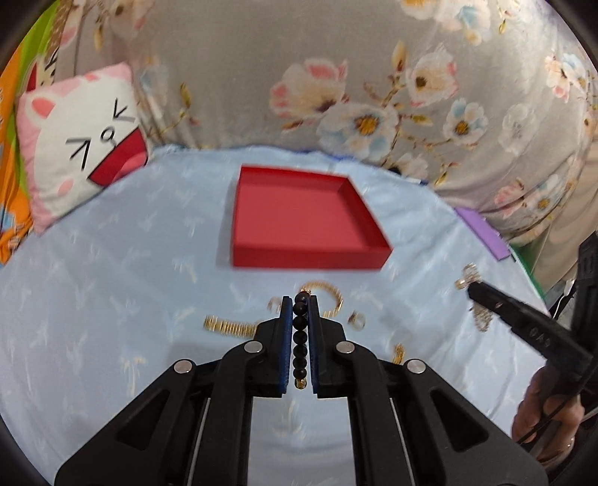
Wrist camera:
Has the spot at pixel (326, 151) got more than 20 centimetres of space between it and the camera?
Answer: Yes
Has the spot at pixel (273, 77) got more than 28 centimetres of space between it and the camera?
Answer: Yes
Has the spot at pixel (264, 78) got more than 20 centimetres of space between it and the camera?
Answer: Yes
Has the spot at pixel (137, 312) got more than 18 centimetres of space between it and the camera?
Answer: Yes
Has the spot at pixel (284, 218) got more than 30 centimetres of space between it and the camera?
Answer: Yes
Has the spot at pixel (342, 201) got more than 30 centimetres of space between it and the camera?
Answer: Yes
